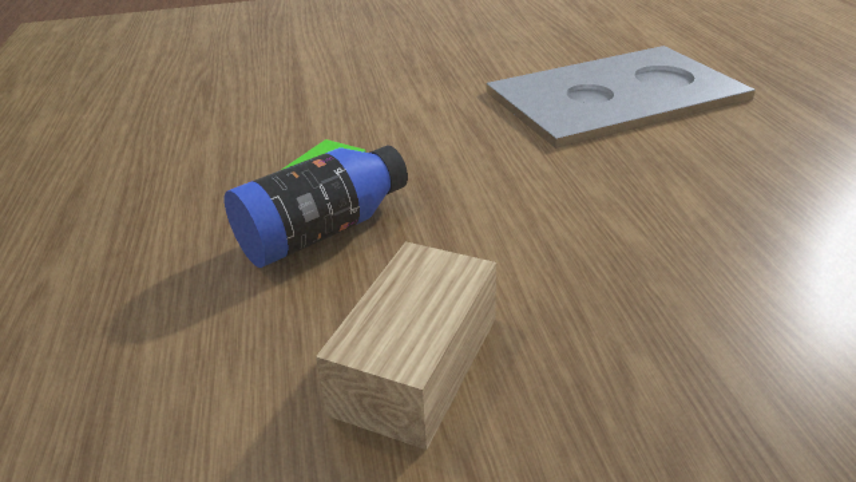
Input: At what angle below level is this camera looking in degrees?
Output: Approximately 36°
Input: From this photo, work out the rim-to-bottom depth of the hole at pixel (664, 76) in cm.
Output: Approximately 0.5 centimeters
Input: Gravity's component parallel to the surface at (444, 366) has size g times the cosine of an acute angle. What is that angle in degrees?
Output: Approximately 1°
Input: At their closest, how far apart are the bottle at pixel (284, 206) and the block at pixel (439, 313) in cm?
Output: Approximately 6.5 centimeters
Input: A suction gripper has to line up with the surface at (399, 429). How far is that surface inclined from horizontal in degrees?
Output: Approximately 90°
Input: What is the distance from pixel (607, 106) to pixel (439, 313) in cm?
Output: Approximately 31.2 centimeters
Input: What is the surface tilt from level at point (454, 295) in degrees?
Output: Approximately 0°
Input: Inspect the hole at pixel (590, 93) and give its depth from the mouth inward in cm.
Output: Approximately 0.5 centimeters
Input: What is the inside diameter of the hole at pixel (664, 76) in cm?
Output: Approximately 5.0 centimeters
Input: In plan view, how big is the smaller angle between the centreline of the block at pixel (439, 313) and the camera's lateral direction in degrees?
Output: Approximately 66°
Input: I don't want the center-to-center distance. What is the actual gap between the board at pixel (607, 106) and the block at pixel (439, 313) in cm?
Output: Approximately 19.7 centimeters
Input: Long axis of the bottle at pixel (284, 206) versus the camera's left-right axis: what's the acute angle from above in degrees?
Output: Approximately 39°
